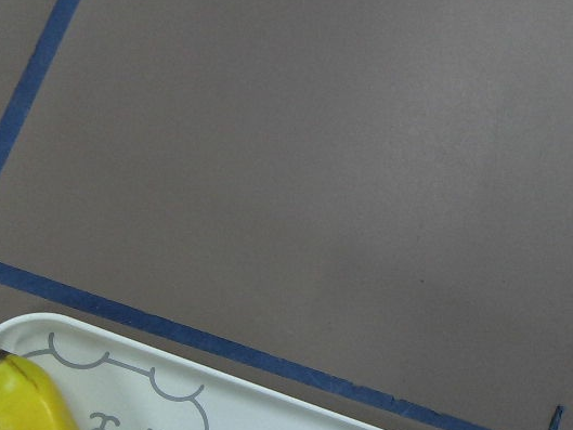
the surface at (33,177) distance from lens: 10.0 in
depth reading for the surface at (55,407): 8.8 in
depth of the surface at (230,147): 11.5 in
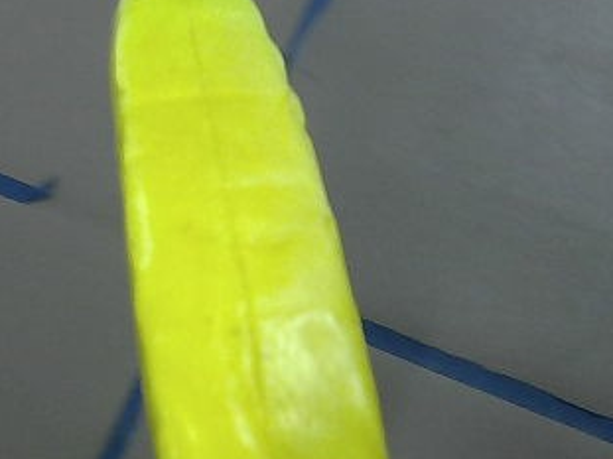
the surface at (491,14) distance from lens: 17.6 in
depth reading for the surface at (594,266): 16.0 in
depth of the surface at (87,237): 16.8 in
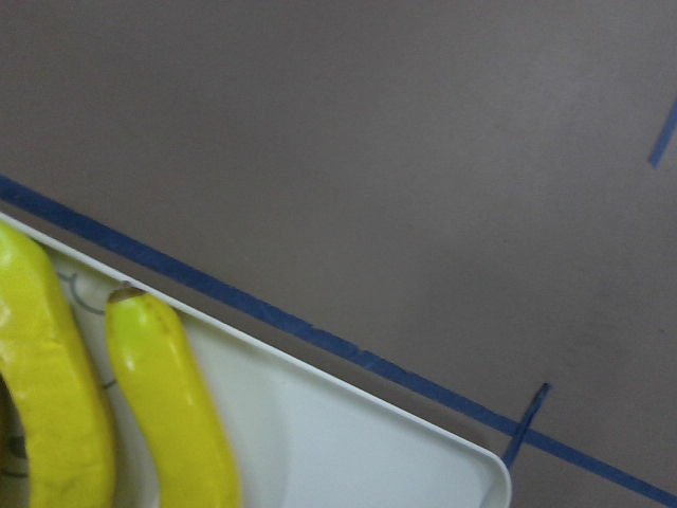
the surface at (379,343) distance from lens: 11.4 in
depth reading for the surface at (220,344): 10.3 in
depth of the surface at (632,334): 13.8 in
